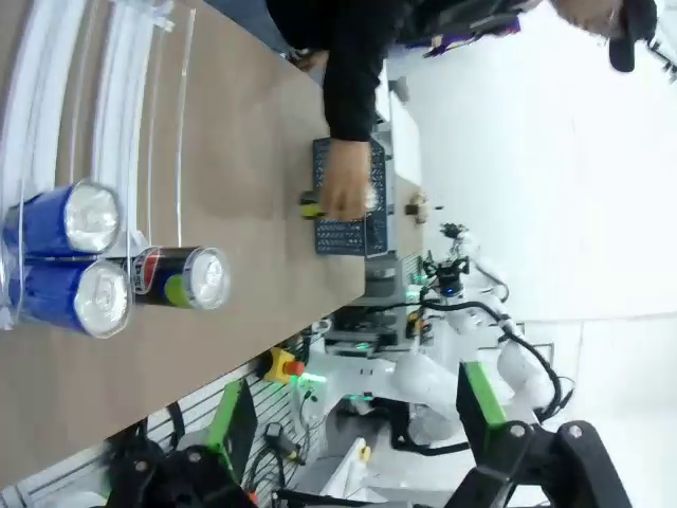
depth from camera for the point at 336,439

3.4 m

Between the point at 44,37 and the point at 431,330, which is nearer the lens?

The point at 44,37

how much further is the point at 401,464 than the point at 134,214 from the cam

2.7 m

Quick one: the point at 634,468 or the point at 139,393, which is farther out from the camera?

The point at 634,468

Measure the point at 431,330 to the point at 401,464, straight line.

1.3 m

